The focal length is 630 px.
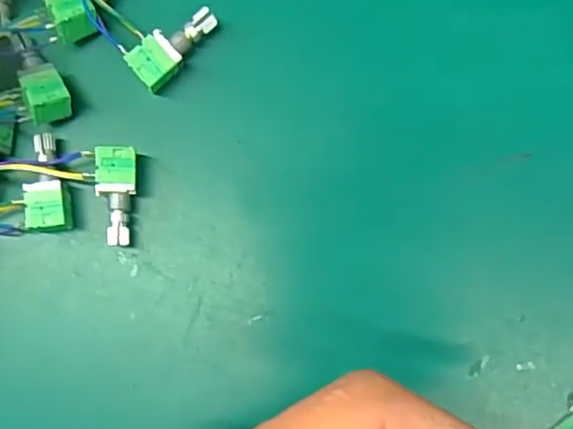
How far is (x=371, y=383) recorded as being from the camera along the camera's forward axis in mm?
127

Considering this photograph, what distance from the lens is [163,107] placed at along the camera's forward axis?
19.6 centimetres

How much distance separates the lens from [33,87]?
181 mm

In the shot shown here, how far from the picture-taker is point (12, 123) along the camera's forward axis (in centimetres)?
18.8

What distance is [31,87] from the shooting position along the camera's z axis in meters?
0.181

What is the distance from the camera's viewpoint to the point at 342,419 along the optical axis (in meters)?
0.120

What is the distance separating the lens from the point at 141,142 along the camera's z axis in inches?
7.65

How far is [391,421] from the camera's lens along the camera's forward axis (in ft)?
0.397

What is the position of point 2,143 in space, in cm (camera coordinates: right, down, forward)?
(-8.5, -2.1, 18.6)

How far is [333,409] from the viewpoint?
12.2 centimetres
